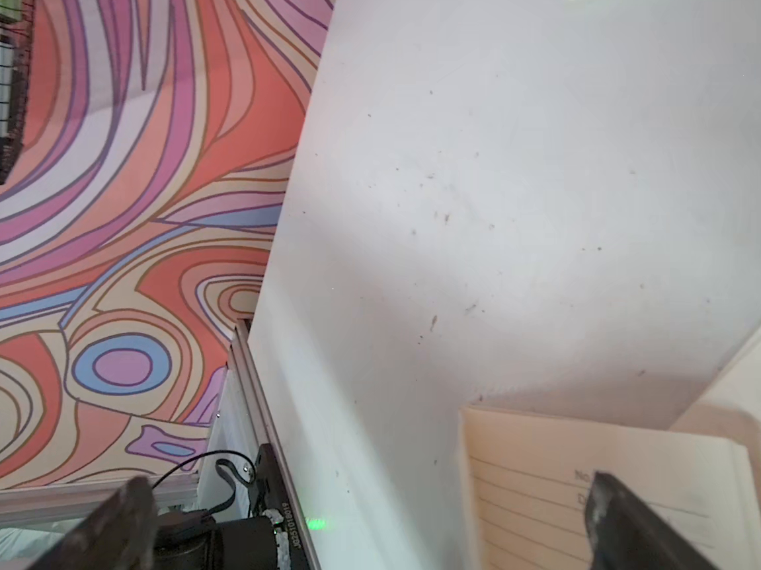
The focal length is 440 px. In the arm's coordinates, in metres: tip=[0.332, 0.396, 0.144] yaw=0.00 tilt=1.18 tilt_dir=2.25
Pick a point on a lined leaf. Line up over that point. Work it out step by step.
Lined leaf: at (529, 492)
Where the gripper would land: (675, 469)
Gap right in the image ≈ -0.069 m
Gap up in the image ≈ -0.015 m
Image right, in the arm's axes = (cos(yaw), sin(yaw)) = (cos(0.00), sin(0.00)) = (1.000, 0.000)
Image up, in the arm's axes = (-sin(yaw), cos(yaw)) = (0.000, 1.000)
Move = gap right · image right + gap up · image up = -0.069 · (1.000, 0.000) + (-0.015) · (0.000, 1.000) = (-0.069, -0.015) m
New position = tip + move = (0.332, 0.396) + (-0.069, -0.015) = (0.263, 0.381) m
Distance to move = √((-0.069)² + (-0.015)²) = 0.071 m
Lined up already (within 0.02 m)? 0.071 ≥ 0.02, so no
